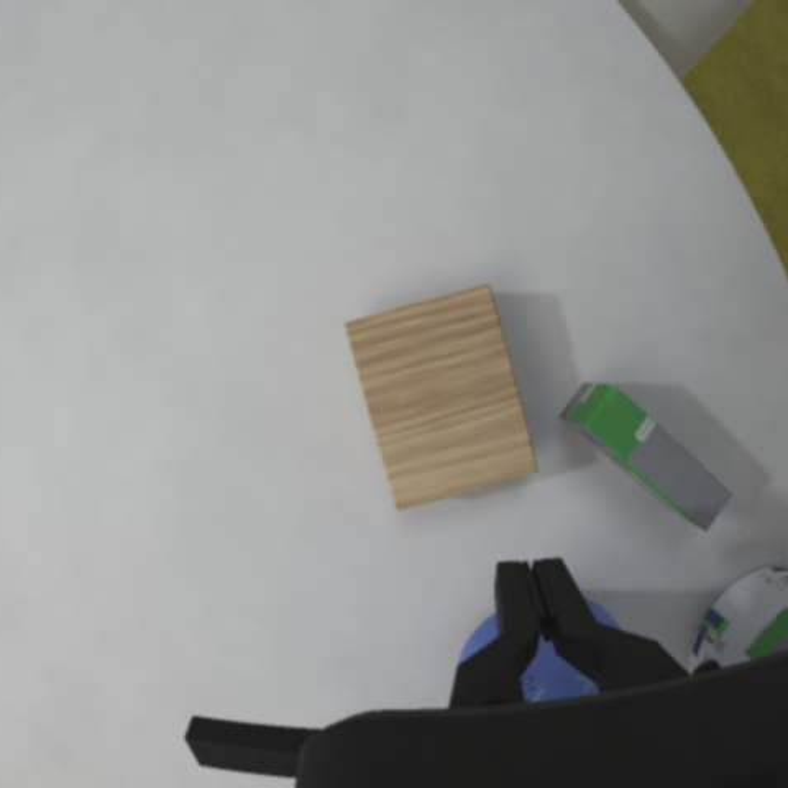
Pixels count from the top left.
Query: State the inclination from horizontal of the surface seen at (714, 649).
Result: approx. 90°
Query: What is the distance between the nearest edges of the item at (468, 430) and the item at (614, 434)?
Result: approx. 0.7 inches
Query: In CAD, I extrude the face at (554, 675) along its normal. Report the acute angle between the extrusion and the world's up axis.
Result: approx. 90°
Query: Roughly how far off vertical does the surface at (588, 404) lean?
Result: approx. 0°
